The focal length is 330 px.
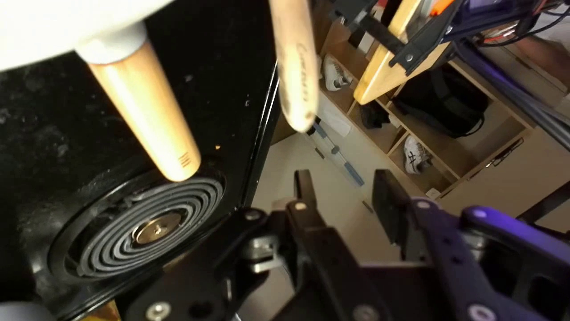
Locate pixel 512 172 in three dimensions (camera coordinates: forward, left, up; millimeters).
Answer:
(2197, -1512, -74)

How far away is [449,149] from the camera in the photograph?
8.124 feet

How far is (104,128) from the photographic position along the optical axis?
0.25m

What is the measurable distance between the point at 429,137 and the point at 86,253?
100.93 inches

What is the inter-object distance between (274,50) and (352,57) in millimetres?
2804

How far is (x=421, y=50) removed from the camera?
38.6cm

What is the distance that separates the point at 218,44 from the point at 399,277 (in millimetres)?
229

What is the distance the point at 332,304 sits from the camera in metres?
0.07

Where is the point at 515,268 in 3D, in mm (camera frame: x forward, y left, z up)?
(113, -79, -37)

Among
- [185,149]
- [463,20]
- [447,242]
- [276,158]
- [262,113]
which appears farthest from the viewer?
[276,158]

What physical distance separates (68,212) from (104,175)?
0.05 meters

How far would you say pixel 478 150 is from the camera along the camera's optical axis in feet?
7.76

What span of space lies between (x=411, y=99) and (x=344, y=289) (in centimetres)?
259.9

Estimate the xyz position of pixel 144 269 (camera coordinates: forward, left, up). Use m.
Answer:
(0.530, 0.230, -0.176)

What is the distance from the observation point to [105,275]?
0.42 meters

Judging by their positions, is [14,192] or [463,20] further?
[463,20]

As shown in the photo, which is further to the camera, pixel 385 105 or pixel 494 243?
pixel 385 105

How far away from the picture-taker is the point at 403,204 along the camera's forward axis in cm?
13.9

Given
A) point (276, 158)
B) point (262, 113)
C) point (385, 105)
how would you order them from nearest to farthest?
point (262, 113) < point (385, 105) < point (276, 158)

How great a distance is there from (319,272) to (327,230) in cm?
2.2

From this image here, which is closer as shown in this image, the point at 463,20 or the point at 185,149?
the point at 185,149

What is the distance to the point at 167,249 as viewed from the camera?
1.625 feet

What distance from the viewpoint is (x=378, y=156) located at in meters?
3.21
